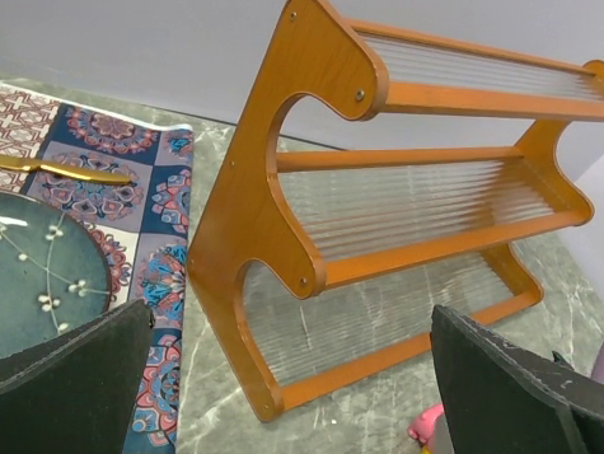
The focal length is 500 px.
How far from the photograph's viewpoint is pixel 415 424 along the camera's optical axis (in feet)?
1.619

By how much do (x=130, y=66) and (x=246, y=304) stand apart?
35.3 cm

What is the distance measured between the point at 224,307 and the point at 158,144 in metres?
0.277

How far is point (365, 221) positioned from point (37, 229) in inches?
12.10

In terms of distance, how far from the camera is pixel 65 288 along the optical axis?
443mm

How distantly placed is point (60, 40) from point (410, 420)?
0.596 m

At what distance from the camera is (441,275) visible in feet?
2.322

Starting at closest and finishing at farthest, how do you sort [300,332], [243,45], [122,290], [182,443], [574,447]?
[574,447], [182,443], [122,290], [300,332], [243,45]

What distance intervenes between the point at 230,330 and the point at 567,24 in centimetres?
64.5

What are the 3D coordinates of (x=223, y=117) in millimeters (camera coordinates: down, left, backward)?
(-158, 114, -737)

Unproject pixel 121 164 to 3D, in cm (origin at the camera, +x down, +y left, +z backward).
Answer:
(-7.3, 21.3, -59.5)

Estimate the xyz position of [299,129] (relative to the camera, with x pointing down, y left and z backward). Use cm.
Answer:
(-15.3, 0.4, -79.4)

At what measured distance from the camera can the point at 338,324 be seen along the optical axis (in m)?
0.562

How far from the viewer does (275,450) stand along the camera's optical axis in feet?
1.416

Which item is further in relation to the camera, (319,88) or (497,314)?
(497,314)

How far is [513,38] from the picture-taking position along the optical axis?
0.721 m

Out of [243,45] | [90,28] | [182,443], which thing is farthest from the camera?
[243,45]

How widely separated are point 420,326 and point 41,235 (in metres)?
0.435

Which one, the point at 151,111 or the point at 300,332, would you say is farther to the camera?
the point at 151,111

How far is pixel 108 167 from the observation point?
1.916 feet

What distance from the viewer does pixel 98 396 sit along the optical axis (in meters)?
0.112

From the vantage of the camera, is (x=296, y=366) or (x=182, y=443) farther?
(x=296, y=366)

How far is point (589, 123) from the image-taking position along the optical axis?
87.6cm
